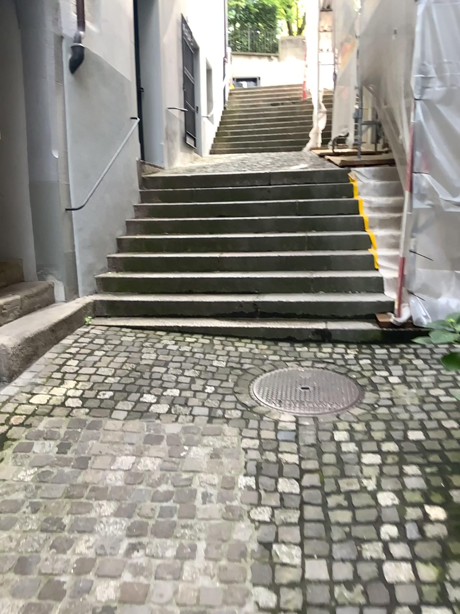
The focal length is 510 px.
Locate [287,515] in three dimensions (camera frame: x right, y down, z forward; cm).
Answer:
(25, 91, 215)

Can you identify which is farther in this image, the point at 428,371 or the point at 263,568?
the point at 428,371

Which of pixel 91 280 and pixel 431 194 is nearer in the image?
pixel 431 194

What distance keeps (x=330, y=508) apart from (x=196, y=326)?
2.29m

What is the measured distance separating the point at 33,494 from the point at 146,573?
733 millimetres

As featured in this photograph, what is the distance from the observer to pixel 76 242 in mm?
4566

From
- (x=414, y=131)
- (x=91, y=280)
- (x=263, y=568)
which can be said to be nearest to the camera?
(x=263, y=568)

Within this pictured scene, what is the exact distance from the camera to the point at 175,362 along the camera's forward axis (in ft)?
12.0

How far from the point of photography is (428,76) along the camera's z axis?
3.90 metres

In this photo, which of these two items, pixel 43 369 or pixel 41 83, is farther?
pixel 41 83

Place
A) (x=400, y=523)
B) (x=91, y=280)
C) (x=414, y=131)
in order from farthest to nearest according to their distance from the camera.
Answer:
1. (x=91, y=280)
2. (x=414, y=131)
3. (x=400, y=523)

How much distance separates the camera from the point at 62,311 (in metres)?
4.05

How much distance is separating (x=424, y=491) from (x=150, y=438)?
1.36 m

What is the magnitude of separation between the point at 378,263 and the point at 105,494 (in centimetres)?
343

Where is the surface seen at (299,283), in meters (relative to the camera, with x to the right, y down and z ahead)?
(0.66, -0.16, 4.75)

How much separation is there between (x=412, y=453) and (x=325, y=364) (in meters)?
1.23

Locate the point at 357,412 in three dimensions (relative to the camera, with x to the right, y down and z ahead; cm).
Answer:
(75, 66, 298)

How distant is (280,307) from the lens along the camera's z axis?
14.7 feet

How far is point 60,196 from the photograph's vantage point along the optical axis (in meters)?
4.36

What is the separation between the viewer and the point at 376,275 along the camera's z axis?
470 cm

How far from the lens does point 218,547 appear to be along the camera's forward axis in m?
2.00

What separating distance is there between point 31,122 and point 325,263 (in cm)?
292

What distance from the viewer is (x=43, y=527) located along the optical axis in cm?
211
